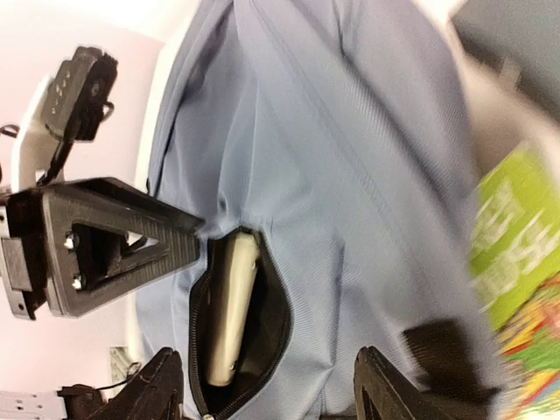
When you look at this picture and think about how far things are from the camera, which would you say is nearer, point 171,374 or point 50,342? point 171,374
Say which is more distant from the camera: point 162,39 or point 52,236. point 162,39
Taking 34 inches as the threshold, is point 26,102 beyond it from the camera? no
